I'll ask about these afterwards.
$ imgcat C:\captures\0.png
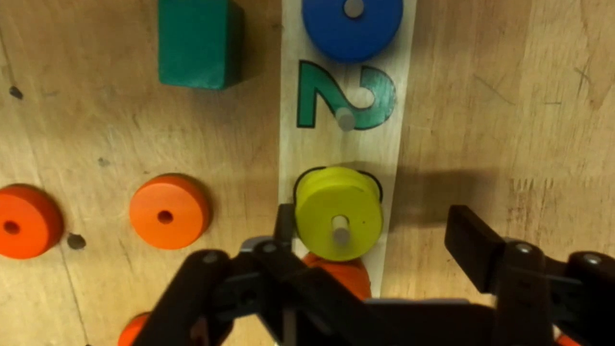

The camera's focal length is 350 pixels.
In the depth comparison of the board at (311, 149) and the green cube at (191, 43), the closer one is the green cube.
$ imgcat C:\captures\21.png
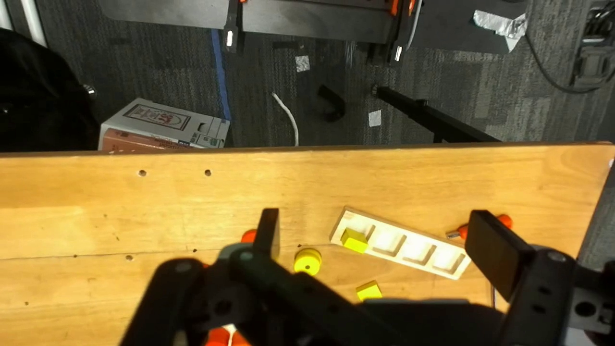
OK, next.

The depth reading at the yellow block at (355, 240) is 19 inches.
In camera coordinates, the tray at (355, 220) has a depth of 19 inches.
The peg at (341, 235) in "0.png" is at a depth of 6 inches.
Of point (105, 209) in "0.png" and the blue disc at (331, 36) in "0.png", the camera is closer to the blue disc at (331, 36) in "0.png".
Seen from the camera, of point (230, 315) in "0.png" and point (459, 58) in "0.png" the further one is point (459, 58) in "0.png".
